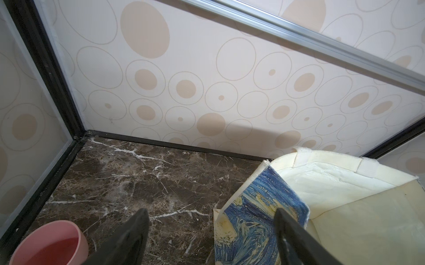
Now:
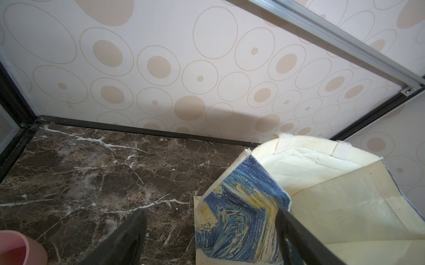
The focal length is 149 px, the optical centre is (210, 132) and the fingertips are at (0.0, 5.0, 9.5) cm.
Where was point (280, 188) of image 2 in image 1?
[298, 198]
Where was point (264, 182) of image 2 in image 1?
[282, 193]
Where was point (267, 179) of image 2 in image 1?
[286, 189]
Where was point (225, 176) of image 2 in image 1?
[245, 186]
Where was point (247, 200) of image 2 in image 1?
[266, 211]
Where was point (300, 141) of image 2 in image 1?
[320, 155]
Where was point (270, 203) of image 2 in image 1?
[291, 214]
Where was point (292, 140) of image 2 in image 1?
[311, 154]
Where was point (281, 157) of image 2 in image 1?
[301, 172]
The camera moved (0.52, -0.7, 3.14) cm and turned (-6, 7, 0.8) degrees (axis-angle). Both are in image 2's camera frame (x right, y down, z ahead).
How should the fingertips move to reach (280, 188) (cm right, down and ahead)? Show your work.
Match in image 1: (298, 198)
Lens distortion: small, but non-square pixels can throw off triangulation
Depth by eye ≈ 18.6 cm
Right of the camera ≈ 8.7 cm
Down from the camera ≈ 6.6 cm
Offset = (right, down, depth) − fingertips = (8.7, 6.6, 18.6) − (0.0, 5.0, 9.5) = (8.7, 1.6, 9.1) cm
Between the fingers? no
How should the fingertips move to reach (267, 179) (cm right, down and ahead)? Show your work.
Match in image 1: (286, 189)
Lens distortion: small, but non-square pixels can throw off triangulation
Depth by eye ≈ 19.3 cm
Right of the camera ≈ 7.4 cm
Down from the camera ≈ 5.8 cm
Offset = (right, down, depth) − fingertips = (7.4, 5.8, 19.3) − (0.0, 5.0, 9.5) = (7.4, 0.8, 9.8) cm
Between the fingers? no
